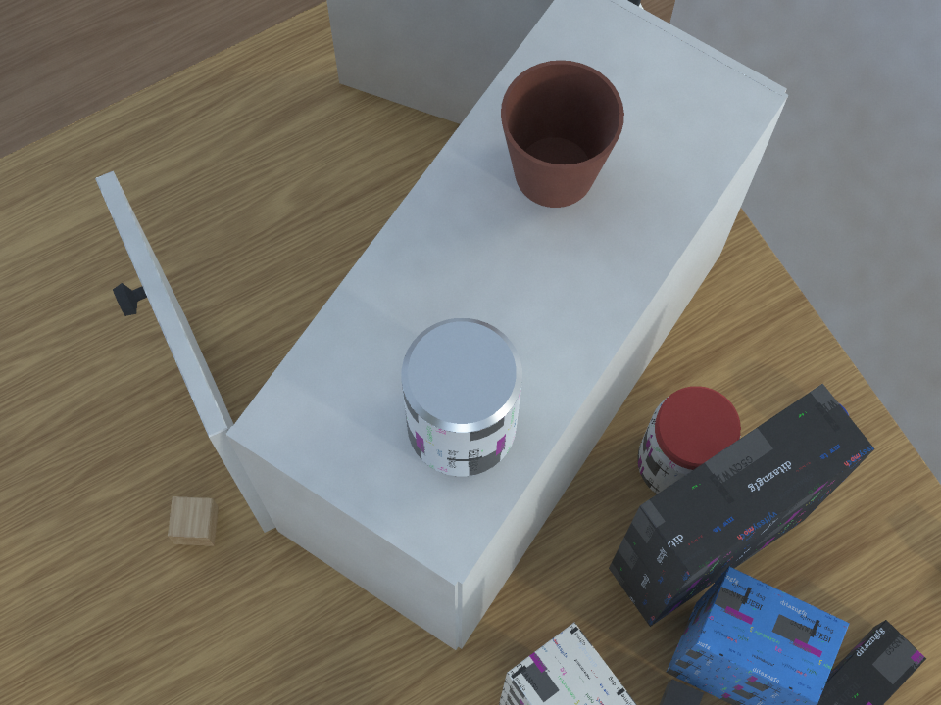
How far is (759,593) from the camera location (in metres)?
1.051

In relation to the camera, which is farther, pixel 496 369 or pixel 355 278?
pixel 355 278

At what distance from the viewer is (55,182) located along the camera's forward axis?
1.342 meters

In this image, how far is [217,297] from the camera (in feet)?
4.273

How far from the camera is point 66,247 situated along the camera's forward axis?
4.326 ft

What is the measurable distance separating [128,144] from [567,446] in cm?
58.2

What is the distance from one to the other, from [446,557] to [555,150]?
310mm

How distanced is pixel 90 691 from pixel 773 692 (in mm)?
561

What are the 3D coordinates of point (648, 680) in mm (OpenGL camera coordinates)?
(150, -277, -1185)

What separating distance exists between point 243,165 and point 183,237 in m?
0.092

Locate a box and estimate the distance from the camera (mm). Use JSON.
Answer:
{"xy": [737, 503], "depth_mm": 1006}

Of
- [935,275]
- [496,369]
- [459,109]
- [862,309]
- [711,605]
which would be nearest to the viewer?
[496,369]

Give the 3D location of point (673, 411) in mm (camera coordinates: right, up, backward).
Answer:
(167, -49, -1149)

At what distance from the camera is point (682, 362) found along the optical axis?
50.53 inches

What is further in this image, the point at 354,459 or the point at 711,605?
the point at 711,605

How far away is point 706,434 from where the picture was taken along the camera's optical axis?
114.3 cm

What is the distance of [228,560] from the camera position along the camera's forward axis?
121.7 cm

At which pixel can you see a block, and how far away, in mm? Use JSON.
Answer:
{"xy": [193, 521], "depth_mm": 1194}

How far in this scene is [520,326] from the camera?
0.980 meters
